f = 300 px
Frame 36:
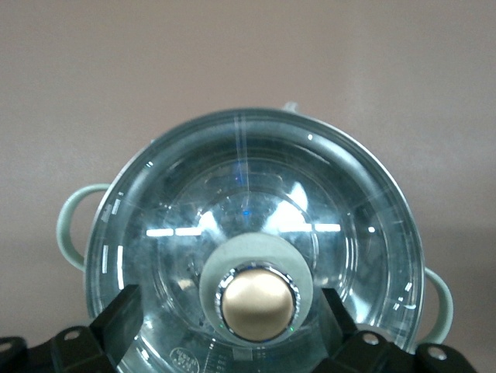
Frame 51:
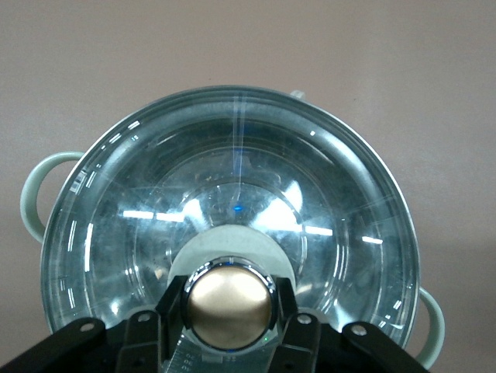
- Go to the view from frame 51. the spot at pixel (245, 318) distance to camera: 13.0 cm.
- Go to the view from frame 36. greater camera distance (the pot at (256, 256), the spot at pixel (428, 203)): The spot at pixel (428, 203).
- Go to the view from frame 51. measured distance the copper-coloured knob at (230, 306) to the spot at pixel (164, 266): 7.7 cm.
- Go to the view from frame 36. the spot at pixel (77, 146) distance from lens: 35.1 cm.
